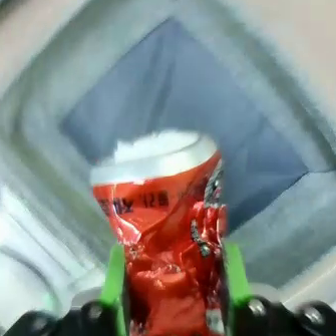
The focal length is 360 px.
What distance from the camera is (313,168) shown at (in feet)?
1.11

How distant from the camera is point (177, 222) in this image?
0.13m

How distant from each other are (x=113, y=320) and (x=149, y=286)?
0.106 feet

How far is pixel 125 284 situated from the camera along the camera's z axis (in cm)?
12.6

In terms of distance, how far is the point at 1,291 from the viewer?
445 millimetres

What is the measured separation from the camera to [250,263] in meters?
0.33

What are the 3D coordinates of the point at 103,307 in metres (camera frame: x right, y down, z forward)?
(-0.020, 0.043, 0.105)

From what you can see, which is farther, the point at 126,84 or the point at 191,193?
the point at 126,84

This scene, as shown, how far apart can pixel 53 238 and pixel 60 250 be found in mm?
21

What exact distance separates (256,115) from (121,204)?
0.23 metres

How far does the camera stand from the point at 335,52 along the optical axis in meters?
0.33

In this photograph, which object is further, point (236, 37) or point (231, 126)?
point (231, 126)

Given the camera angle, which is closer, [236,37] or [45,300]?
[236,37]

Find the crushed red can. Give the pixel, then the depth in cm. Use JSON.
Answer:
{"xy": [163, 216], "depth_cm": 12.5}

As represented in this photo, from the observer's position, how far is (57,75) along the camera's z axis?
315 millimetres

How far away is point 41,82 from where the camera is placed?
0.31 metres

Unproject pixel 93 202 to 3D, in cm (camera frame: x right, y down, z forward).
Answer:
(-7.1, 3.3, 34.3)

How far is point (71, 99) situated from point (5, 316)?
302mm
